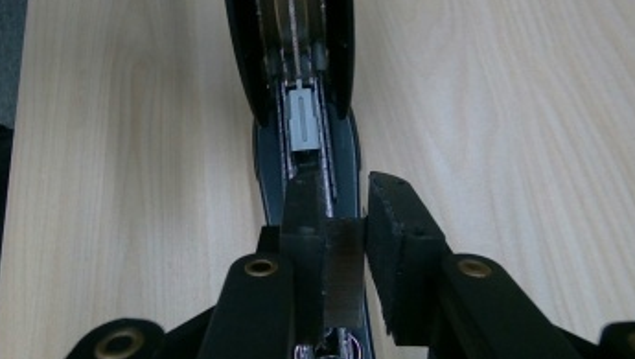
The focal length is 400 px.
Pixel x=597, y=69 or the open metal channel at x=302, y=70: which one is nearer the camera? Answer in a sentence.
Weighing pixel x=597, y=69 against the open metal channel at x=302, y=70 for camera distance, the nearer is the open metal channel at x=302, y=70.
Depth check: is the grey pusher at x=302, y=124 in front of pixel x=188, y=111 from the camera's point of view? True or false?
True
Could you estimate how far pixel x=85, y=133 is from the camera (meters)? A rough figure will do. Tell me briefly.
The z-distance from the camera to pixel x=85, y=133 is 0.22 m.
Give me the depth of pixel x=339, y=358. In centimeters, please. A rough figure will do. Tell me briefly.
Pixel x=339, y=358 has a depth from the camera of 17 cm.
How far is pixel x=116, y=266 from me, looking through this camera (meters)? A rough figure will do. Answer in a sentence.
Relative to the camera, pixel x=116, y=266 sits at a depth of 0.20 m.
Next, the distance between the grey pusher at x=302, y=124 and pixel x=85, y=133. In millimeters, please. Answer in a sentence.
The vector from the grey pusher at x=302, y=124 to pixel x=85, y=133 has a length of 132 mm.
